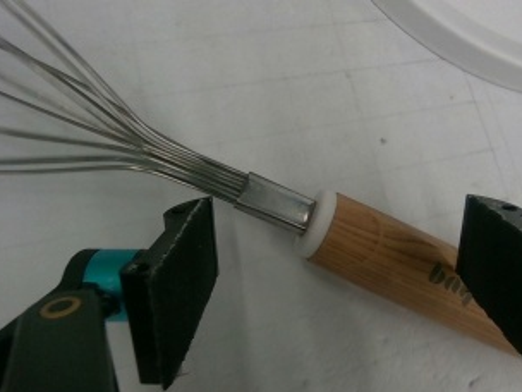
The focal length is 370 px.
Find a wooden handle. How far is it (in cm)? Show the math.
Location: (373, 250)
Edge pixels: (410, 309), (441, 242)
Span in pixels = √((441 - 410)² + (309 - 242)²) = 74 px
Actual span ≈ 2.1 cm
Depth = focal length · actual span / span in pixels = 370 · 2.1 / 74 = 10.5 cm
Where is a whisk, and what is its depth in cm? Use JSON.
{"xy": [352, 239], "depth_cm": 10.1}
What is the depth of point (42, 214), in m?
0.105
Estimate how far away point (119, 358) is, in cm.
8.9
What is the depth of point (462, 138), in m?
0.138
